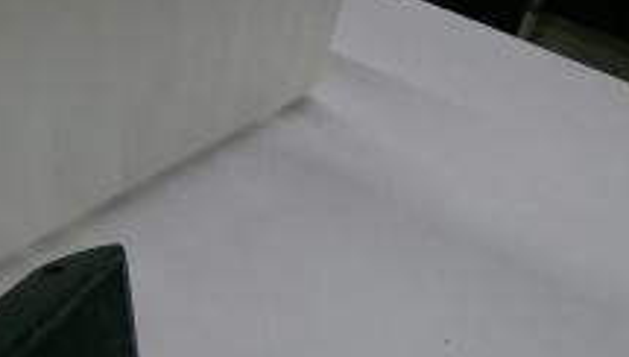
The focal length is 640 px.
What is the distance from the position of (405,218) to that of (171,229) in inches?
3.35

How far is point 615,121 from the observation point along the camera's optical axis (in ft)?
1.195

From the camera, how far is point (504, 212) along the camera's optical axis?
254 mm

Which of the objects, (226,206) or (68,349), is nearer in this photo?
(68,349)

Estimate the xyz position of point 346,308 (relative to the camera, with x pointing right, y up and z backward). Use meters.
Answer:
(0.010, -0.039, -0.189)

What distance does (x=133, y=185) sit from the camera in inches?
8.53

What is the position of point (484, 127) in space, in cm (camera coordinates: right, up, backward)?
(8.6, 2.6, -31.7)

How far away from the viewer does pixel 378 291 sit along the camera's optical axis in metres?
0.199

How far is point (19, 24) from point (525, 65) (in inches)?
13.07

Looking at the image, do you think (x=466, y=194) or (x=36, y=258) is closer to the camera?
(x=36, y=258)

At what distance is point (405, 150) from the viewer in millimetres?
279

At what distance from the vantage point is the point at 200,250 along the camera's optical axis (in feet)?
0.654

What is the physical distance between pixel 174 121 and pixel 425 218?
97 millimetres

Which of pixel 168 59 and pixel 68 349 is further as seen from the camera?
pixel 168 59

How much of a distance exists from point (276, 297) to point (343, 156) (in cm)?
9.1

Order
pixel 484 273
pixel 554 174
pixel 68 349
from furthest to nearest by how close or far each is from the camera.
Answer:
1. pixel 554 174
2. pixel 484 273
3. pixel 68 349

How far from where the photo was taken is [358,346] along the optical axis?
0.177 m

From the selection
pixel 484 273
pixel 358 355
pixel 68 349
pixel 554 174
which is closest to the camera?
pixel 68 349

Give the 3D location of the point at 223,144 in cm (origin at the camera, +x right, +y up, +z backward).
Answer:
(-3.5, 1.3, -25.3)

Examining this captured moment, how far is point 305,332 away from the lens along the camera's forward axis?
0.586 feet

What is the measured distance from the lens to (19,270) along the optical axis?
0.588 feet

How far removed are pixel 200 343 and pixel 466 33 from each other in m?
0.333

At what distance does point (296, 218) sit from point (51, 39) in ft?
0.318
